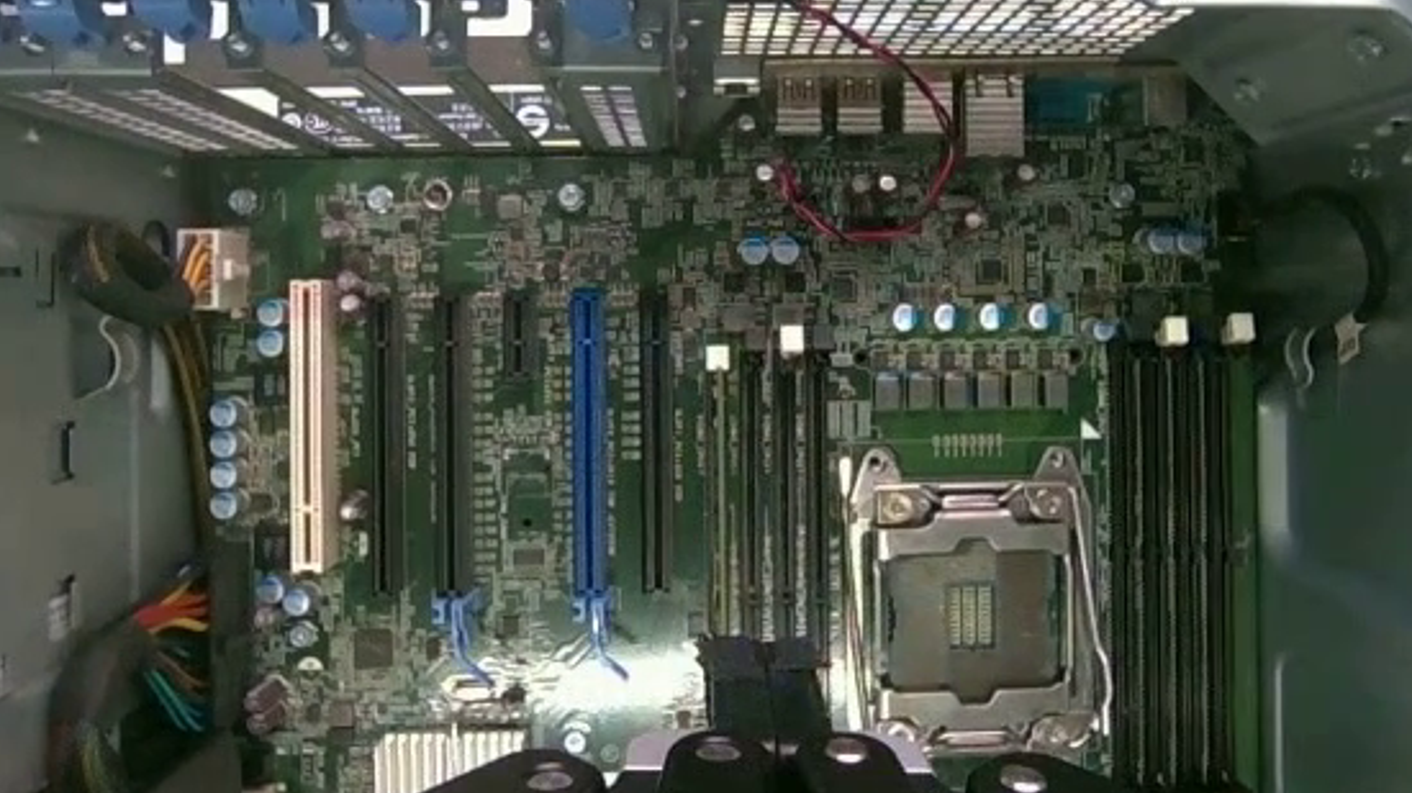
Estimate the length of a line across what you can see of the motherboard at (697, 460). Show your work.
Physical size ≈ 31.1 cm
Edges: (215, 497), (1229, 420)
Size in pixels = √((1229 − 215)² + (497 − 420)²) = 1017 px
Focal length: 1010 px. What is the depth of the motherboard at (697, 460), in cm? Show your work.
Depth = focal length × physical size / size in pixels = 1010 × 31.1 / 1017 = 30.9 cm
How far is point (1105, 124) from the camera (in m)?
0.317
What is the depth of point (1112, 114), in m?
0.316
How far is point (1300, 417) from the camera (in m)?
0.302
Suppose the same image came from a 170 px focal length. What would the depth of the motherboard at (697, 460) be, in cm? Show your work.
Depth = focal length × physical size / size in pixels = 170 × 31.1 / 1017 = 5.2 cm
